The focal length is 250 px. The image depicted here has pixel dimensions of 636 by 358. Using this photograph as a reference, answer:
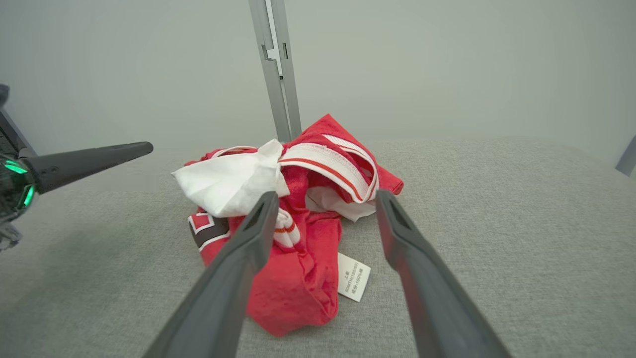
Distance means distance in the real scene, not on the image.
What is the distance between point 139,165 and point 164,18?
0.437 metres

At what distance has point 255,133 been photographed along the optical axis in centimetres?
73.9

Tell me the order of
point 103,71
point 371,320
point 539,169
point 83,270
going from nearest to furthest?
1. point 371,320
2. point 83,270
3. point 539,169
4. point 103,71

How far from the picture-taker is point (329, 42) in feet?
1.922

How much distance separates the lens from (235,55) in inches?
24.62

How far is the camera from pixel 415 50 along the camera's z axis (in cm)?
57.4

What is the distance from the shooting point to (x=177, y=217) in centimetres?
26.6

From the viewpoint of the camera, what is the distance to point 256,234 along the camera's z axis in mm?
83

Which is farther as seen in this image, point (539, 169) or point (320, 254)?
point (539, 169)

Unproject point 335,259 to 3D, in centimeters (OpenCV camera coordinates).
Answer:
(1.3, 5.8, 17.6)

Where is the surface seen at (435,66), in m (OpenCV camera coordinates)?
(0.284, -0.273, 0.589)

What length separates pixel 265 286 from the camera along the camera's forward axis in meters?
0.148

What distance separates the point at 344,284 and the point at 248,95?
2.045 ft

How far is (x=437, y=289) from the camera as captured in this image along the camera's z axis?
6.4cm

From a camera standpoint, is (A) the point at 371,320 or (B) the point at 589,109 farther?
(B) the point at 589,109

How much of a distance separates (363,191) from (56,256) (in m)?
0.313

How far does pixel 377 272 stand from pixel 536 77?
69.5cm

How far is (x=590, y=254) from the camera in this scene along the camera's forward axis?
18.9cm

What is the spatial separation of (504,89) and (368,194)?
631mm

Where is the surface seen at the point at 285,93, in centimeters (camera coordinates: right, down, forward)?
(-8.9, -23.1, 66.7)

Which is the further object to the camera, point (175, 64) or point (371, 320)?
point (175, 64)

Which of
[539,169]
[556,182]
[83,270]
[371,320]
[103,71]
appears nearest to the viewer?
[371,320]

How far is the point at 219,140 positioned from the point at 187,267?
2.045 feet
